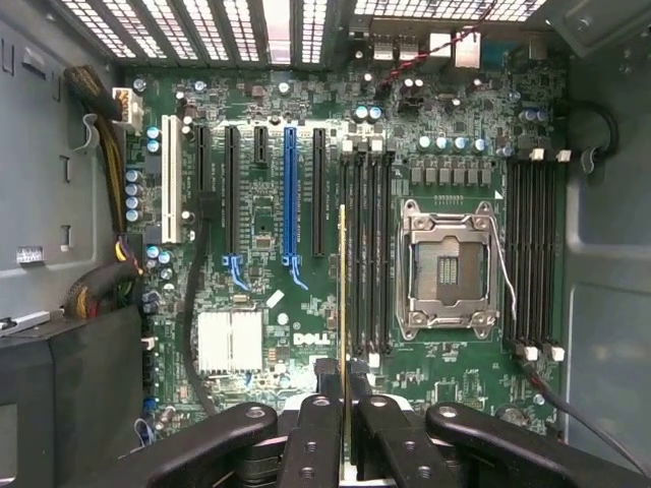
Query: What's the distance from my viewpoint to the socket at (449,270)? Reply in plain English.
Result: The socket at (449,270) is at a depth of 295mm.
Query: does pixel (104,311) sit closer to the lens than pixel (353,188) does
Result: yep
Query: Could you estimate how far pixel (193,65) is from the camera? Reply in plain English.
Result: Measured from the camera, pixel (193,65) is 276mm away.
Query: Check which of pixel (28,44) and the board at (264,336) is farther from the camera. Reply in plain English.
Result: Ranking pixel (28,44) and the board at (264,336) by depth, the farther comes out as the board at (264,336).
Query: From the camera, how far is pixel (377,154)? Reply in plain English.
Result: Along the camera's viewing axis, pixel (377,154) is 278mm out.
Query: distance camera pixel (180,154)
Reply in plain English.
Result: The depth of pixel (180,154) is 278mm.
